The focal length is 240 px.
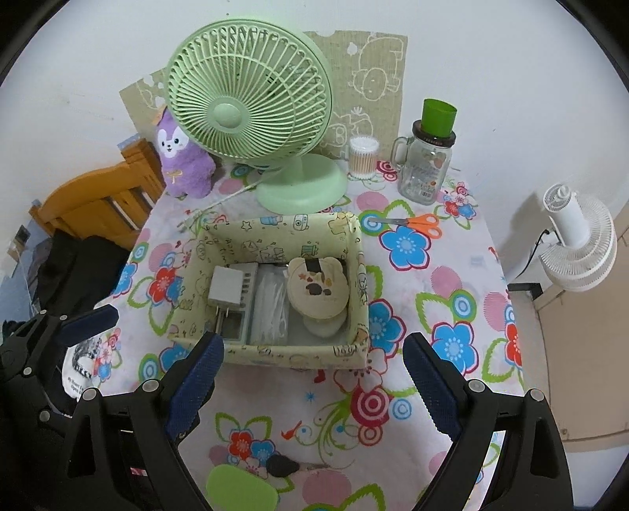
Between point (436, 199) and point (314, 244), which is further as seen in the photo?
point (436, 199)

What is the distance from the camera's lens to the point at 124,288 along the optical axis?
363 mm

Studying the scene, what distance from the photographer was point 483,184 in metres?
0.488

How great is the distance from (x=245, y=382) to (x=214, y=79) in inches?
13.69

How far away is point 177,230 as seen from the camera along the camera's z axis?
419 millimetres

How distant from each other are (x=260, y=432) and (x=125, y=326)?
0.292m

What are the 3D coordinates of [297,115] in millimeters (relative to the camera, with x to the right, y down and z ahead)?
(-16, -159, 214)

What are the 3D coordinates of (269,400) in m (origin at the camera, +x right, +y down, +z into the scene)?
(-0.053, 0.159, 0.259)

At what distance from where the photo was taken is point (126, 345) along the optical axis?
0.303 metres

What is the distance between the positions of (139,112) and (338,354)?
2.026 ft

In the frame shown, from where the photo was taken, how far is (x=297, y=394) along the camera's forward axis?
0.261 m

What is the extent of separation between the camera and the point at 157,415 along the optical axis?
0.178ft

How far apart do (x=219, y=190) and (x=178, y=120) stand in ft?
0.731

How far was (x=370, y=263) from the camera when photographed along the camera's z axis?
34.4 cm

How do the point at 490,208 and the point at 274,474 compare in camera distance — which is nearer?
the point at 274,474

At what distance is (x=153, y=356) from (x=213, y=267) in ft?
0.578

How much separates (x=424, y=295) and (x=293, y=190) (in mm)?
275

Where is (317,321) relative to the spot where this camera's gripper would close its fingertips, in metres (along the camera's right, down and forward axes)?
(0.005, 0.022, 0.138)

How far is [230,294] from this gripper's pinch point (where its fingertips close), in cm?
17.4

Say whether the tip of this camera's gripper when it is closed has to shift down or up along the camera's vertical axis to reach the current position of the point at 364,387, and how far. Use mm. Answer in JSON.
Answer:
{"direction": "down", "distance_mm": 104}

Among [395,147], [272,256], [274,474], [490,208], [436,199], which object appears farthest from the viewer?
[490,208]

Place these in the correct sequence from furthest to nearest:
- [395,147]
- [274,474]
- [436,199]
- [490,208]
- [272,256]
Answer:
[490,208] → [436,199] → [395,147] → [272,256] → [274,474]

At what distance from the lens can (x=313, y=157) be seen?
45.6cm

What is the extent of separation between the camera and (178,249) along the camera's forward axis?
1.296ft

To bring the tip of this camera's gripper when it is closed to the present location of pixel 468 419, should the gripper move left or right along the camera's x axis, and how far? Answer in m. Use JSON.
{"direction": "right", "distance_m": 0.047}

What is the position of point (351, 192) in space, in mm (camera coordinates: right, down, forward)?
(71, -142, 426)
